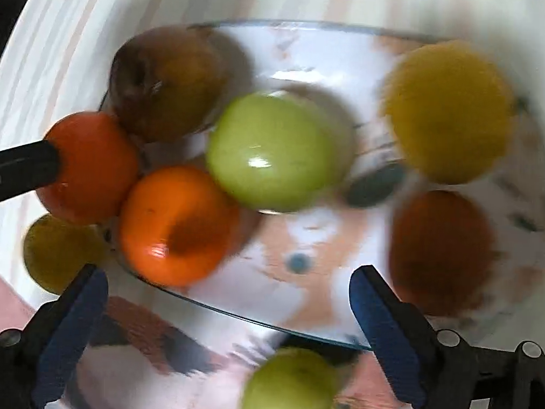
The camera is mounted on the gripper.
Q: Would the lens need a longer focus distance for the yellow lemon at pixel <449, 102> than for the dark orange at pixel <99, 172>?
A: no
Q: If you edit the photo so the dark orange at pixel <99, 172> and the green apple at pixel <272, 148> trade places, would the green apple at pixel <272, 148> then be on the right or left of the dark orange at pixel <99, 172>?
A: left
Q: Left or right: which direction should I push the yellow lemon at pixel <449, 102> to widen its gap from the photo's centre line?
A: right
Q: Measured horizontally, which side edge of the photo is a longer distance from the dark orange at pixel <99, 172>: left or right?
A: right
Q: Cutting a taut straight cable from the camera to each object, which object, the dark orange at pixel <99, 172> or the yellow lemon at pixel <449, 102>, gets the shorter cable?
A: the yellow lemon
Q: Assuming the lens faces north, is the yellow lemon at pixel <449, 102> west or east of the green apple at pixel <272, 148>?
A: east
